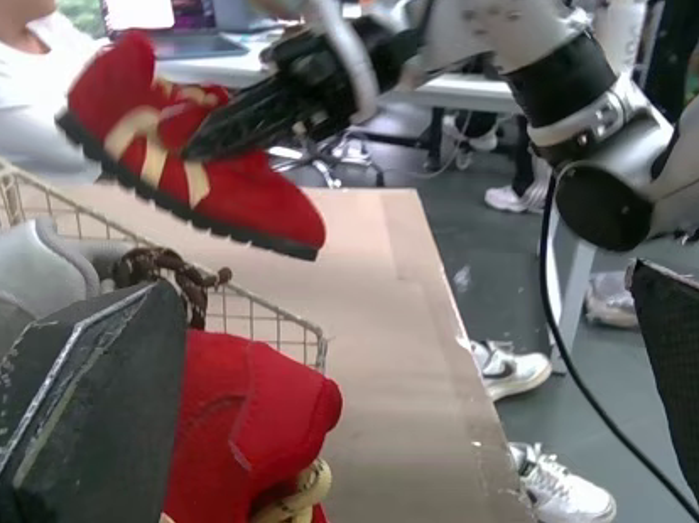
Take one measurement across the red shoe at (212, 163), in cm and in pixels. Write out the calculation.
True size ≈ 14.7 cm
Endpoints: (81, 74), (324, 239)
Apparent size = √((324 − 81)² + (239 − 74)²) = 294 px
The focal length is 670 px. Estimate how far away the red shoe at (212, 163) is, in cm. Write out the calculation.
Distance = focal length × true size / apparent size = 670 × 14.7 / 294 = 33.5 cm
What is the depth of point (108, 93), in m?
0.328
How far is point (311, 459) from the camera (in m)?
0.171
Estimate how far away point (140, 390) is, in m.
0.081
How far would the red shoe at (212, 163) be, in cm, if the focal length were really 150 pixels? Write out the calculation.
Distance = focal length × true size / apparent size = 150 × 14.7 / 294 = 7.5 cm
